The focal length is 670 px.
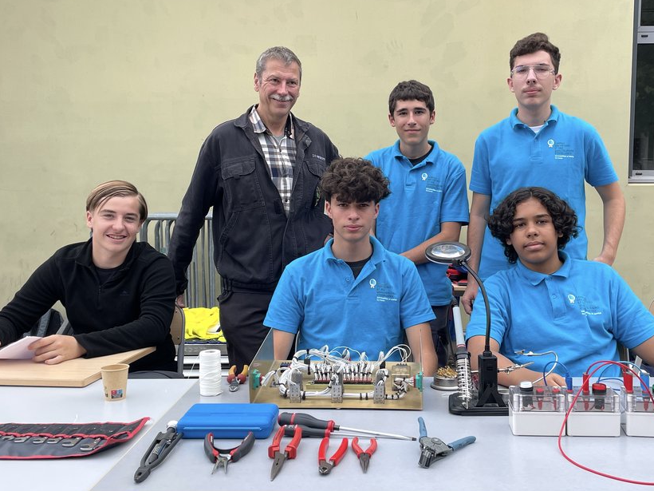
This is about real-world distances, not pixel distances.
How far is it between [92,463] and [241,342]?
4.72ft

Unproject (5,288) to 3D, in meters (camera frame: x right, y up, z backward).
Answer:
(-2.39, -0.32, -5.17)

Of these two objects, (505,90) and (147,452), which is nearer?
(147,452)

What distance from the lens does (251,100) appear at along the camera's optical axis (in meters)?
4.81

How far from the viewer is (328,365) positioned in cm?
184

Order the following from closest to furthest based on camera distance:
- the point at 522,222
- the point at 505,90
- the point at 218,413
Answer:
the point at 218,413, the point at 522,222, the point at 505,90

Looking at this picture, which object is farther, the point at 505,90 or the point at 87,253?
the point at 505,90

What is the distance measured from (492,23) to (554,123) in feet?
6.32

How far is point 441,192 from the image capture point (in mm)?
3027

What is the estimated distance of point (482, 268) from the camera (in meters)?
2.94

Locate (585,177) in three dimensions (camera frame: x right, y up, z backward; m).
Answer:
(1.14, 0.30, -2.91)

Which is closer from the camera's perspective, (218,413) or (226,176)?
(218,413)

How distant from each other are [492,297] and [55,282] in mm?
1647

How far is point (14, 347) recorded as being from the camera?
2198mm

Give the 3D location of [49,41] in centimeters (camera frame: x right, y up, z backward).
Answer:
(-196, 144, -488)

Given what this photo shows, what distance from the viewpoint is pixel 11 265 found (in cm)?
515

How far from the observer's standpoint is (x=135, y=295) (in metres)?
2.63

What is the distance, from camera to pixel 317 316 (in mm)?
2327

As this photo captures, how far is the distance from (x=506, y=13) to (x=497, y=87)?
48cm

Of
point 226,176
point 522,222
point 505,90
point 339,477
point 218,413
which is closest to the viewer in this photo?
point 339,477

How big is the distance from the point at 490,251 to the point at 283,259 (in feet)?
2.95

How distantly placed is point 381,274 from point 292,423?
34.2 inches

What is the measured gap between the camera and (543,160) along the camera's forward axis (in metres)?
2.79
